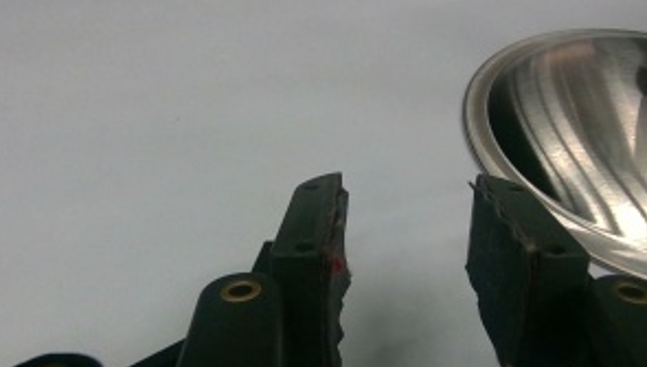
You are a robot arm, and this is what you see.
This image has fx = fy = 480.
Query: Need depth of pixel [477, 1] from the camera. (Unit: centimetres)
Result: 25.5 cm or so.
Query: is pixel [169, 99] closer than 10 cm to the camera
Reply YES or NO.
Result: NO
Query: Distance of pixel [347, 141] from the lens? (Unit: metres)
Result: It's roughly 0.182 m from the lens.
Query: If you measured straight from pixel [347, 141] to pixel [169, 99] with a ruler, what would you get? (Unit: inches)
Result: Straight line: 3.1 in.
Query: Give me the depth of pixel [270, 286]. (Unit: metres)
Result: Its depth is about 0.071 m.
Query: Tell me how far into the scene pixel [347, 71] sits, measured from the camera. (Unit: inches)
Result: 8.5 in or so.
